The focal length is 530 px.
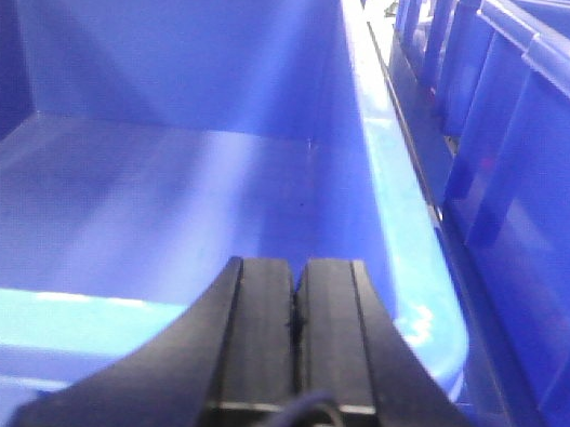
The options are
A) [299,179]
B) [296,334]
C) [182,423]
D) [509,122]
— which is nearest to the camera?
[182,423]

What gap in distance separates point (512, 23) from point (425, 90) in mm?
345

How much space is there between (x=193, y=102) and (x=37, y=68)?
15.2 cm

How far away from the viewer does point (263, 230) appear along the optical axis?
43.6 centimetres

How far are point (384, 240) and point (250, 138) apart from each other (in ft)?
1.289

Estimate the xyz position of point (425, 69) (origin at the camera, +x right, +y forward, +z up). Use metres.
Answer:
(0.191, 0.718, 0.196)

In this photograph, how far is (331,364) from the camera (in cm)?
8.2

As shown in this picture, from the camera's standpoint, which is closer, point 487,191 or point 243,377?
point 243,377

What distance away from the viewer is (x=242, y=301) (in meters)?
0.100

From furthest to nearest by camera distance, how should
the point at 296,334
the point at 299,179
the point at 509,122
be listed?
1. the point at 299,179
2. the point at 509,122
3. the point at 296,334

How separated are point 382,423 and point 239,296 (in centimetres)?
3.9

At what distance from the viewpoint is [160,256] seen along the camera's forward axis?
1.304ft

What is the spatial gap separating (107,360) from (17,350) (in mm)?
23

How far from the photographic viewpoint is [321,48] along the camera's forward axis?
552 millimetres

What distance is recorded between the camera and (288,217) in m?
0.458

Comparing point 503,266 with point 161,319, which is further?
point 503,266

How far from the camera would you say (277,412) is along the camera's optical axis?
0.077 m

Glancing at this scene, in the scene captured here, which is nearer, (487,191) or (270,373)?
(270,373)

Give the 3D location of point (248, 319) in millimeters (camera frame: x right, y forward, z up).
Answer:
(-6, 95, -19)

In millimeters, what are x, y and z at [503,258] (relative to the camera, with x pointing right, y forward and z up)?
(150, 370, -31)

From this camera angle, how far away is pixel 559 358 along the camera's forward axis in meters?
0.287

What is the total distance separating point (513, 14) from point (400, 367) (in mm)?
365

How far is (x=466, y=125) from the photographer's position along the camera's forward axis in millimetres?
457
